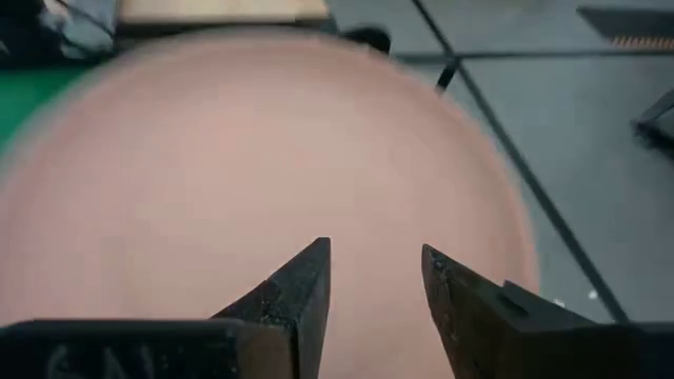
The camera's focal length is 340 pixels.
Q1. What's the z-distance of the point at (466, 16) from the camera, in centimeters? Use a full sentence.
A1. Along the camera's viewing axis, the point at (466, 16) is 186.6 centimeters out.

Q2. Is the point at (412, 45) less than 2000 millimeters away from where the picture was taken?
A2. yes

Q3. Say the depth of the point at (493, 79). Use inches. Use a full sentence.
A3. The point at (493, 79) is at a depth of 60.4 inches.

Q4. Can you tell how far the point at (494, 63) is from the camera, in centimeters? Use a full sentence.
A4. From the viewpoint of this photo, the point at (494, 63) is 160.1 centimeters away.

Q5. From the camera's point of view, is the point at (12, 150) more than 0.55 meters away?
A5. no

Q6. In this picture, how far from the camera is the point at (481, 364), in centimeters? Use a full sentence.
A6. From where the picture was taken, the point at (481, 364) is about 6.9 centimeters away.

